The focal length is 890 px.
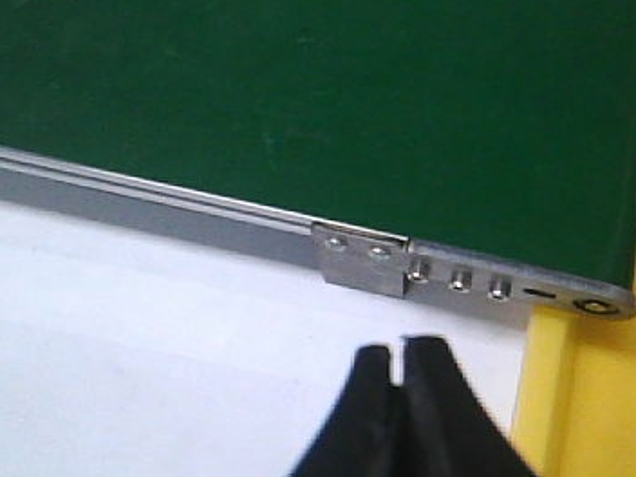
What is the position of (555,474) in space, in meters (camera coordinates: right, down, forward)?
(0.089, 0.088, 0.335)

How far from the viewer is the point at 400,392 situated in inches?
3.90

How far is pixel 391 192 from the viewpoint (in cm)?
30.7

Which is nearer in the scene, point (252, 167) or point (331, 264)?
point (252, 167)

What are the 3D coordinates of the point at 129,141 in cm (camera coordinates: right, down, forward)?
(-6.6, -3.4, 31.9)

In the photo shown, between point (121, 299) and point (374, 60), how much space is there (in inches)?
5.70

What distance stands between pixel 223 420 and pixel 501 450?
0.927 ft

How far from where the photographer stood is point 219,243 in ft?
1.25

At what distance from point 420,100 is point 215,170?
7.7cm

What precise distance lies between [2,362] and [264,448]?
11.0 centimetres

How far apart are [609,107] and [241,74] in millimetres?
134

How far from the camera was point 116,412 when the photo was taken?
1.188ft

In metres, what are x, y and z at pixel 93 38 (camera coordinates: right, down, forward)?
(-0.083, -0.074, 0.333)

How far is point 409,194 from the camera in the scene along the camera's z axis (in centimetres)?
30.6

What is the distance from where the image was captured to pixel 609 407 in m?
0.34

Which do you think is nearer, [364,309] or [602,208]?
[602,208]

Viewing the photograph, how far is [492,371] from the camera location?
0.36 meters

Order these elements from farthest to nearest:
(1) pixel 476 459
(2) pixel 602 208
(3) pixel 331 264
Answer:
(3) pixel 331 264 > (2) pixel 602 208 > (1) pixel 476 459

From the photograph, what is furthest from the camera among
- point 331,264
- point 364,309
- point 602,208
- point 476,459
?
point 364,309

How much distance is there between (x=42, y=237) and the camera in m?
0.39

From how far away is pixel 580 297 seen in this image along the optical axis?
0.973 ft

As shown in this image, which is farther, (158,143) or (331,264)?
(331,264)

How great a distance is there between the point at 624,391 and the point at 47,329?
23.1cm
